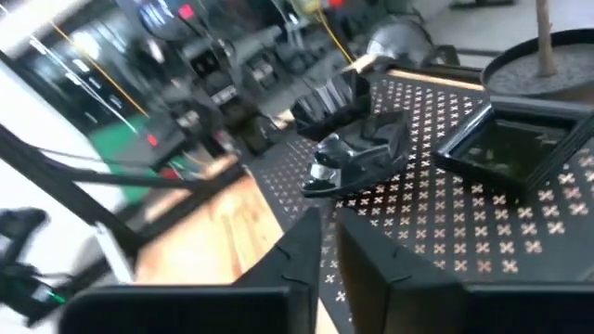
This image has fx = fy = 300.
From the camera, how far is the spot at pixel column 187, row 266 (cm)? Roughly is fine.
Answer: 54 centimeters
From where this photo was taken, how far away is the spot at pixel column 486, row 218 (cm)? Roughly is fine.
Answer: 18 centimeters
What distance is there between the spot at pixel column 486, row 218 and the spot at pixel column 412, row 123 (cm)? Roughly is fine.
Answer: 13 centimeters
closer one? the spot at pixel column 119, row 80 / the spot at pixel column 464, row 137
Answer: the spot at pixel column 464, row 137
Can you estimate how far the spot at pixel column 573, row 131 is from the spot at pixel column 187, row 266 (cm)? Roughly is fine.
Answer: 56 centimeters
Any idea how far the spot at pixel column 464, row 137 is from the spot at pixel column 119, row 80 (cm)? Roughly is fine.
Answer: 352 centimeters
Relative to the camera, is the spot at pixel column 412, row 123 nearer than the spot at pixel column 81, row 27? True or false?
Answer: true
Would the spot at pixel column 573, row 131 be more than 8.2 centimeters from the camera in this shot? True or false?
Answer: true
